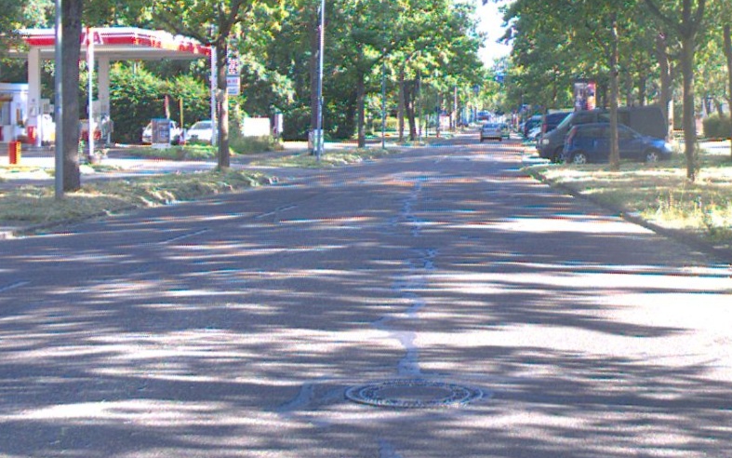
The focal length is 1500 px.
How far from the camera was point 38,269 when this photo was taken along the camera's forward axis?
17538 mm

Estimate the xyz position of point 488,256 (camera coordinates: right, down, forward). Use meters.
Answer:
(1.39, 0.29, 17.02)

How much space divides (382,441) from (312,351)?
2.76 metres

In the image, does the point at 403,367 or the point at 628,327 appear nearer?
the point at 403,367

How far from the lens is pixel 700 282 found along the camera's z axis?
14490 mm

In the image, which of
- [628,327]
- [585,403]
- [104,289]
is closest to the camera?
[585,403]

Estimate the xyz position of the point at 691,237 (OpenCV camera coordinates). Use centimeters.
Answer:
(430, 12, 1970)

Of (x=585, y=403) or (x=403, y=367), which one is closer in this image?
(x=585, y=403)

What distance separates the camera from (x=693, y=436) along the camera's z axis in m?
7.46

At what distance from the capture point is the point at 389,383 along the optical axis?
29.0 feet

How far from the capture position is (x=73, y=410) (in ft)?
27.1

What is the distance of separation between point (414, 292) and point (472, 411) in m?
5.42

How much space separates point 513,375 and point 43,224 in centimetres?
1818

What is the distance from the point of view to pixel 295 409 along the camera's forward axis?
26.5 ft

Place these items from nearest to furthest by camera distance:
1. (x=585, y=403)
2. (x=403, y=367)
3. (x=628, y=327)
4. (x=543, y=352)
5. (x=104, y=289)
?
(x=585, y=403)
(x=403, y=367)
(x=543, y=352)
(x=628, y=327)
(x=104, y=289)

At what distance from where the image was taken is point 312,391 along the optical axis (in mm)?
8546

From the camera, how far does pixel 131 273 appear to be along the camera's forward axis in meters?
16.3

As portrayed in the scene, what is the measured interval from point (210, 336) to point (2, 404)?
8.40ft

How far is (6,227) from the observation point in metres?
25.1

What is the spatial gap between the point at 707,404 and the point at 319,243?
437 inches

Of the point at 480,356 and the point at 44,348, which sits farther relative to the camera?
the point at 44,348

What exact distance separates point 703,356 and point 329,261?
694 cm

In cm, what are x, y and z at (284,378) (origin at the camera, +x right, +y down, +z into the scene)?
(-48, 84, 907)
